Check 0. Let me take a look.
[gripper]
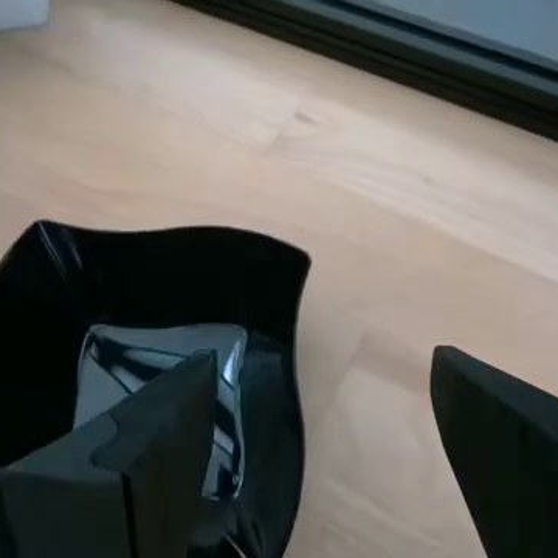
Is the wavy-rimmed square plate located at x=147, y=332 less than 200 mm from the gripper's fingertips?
Yes

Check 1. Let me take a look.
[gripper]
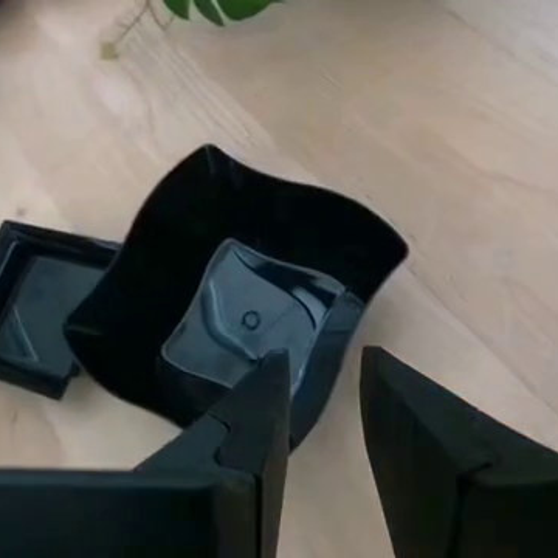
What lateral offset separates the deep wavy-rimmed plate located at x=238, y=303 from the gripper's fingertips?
24 mm left

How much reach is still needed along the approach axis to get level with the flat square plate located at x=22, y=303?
100 mm

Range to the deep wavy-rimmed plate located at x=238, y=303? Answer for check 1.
189 mm

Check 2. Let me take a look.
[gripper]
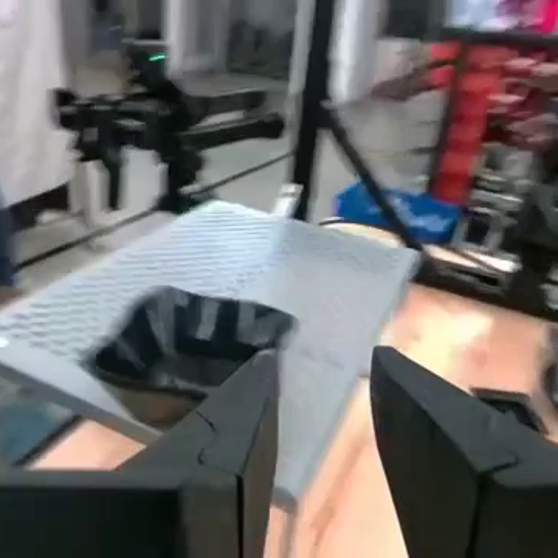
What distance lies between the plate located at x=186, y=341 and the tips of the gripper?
194 mm

